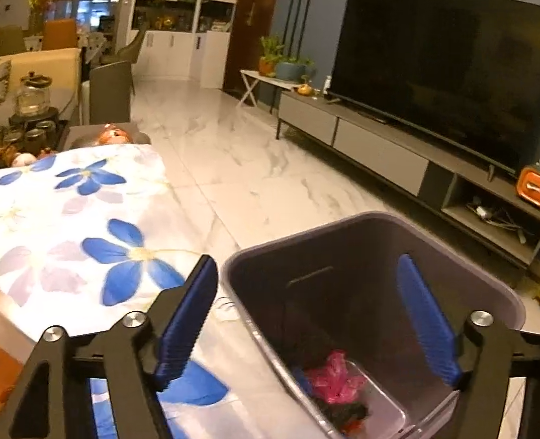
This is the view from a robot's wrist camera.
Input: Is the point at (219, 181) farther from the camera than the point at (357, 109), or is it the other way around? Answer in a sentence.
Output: For the point at (219, 181) versus the point at (357, 109), the deeper object is the point at (357, 109).
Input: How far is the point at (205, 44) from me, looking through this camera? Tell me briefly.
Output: The point at (205, 44) is at a depth of 3.63 m.
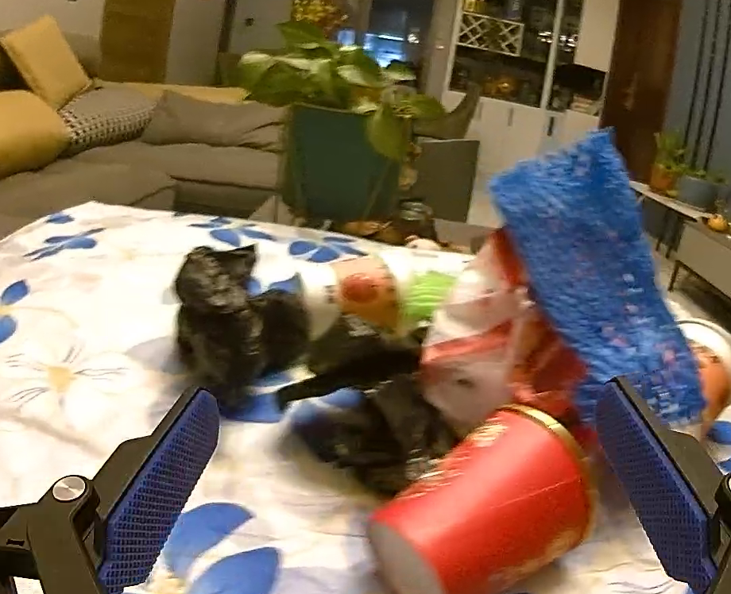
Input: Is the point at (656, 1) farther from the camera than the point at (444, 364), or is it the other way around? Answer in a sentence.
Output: For the point at (656, 1) versus the point at (444, 364), the deeper object is the point at (656, 1).
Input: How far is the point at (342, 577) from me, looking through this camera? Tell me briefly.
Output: The point at (342, 577) is at a depth of 0.18 m.
